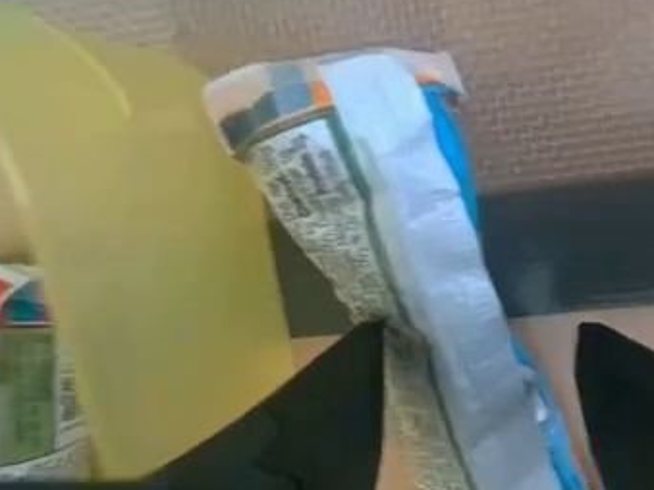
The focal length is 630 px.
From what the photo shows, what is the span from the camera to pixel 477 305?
0.093m

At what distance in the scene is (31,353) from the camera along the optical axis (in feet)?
0.414

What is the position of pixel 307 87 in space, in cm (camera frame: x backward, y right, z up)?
(-9.4, -0.2, 2.4)

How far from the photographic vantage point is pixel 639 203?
0.104 m

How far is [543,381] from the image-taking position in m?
0.111

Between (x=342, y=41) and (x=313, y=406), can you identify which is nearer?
(x=313, y=406)

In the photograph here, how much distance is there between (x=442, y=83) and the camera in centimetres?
9.9

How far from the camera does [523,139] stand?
4.16 inches

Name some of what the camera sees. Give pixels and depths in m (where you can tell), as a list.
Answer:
- blue-and-white bar (415,278): 0.092 m
- yellow wall (128,242)

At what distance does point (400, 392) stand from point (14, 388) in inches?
2.92

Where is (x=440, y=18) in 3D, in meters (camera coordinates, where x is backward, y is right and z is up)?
(-0.103, 0.020, 0.038)

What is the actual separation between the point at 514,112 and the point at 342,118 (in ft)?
0.108

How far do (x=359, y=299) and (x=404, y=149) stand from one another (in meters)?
0.025

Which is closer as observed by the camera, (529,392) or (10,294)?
(529,392)

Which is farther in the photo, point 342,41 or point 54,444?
point 54,444

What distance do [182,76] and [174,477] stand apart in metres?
0.067

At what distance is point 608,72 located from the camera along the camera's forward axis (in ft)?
0.324

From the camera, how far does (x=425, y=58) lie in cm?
10.1
